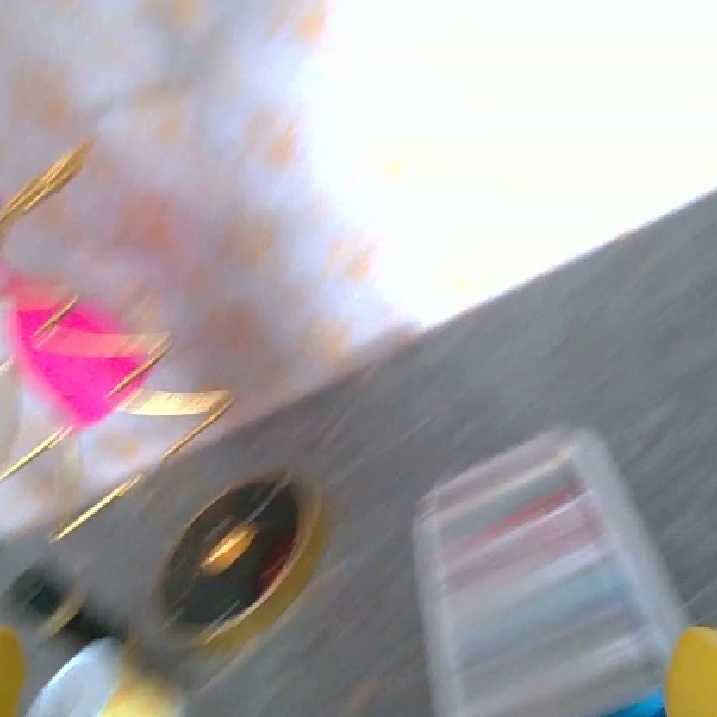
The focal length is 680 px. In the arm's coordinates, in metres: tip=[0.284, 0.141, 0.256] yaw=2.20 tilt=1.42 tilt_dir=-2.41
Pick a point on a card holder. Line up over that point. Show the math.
Card holder: at (436, 588)
Spot straight below the gripper: below the image
Error right in the image ≈ -0.070 m
Error up in the image ≈ 0.167 m
Image right, in the arm's axes = (cos(yaw), sin(yaw)) = (cos(2.20), sin(2.20)) = (-0.589, 0.808)
Image up, in the arm's axes = (-sin(yaw), cos(yaw)) = (-0.808, -0.589)
Move = error right × image right + error up × image up = -0.070 × (-0.589, 0.808) + 0.167 × (-0.808, -0.589) = (-0.094, -0.155) m
Goal = tip + move = (0.284, 0.141) + (-0.094, -0.155) = (0.190, -0.014) m
Distance to move = √((-0.094)² + (-0.155)²) = 0.181 m
Lined up to begin with (within 0.02 m)? 0.181 ≥ 0.02, so no
